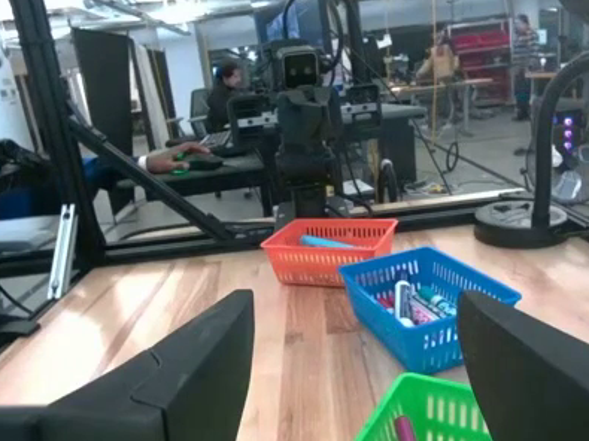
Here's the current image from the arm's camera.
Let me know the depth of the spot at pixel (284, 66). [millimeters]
594 mm.
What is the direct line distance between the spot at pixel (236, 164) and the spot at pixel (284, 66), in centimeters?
62.0 cm.
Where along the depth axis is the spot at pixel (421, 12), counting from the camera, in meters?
4.198 m.
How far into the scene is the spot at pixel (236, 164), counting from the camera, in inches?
47.2 in.
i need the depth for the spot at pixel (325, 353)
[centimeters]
45.9 cm.
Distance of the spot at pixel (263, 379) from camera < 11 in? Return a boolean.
False
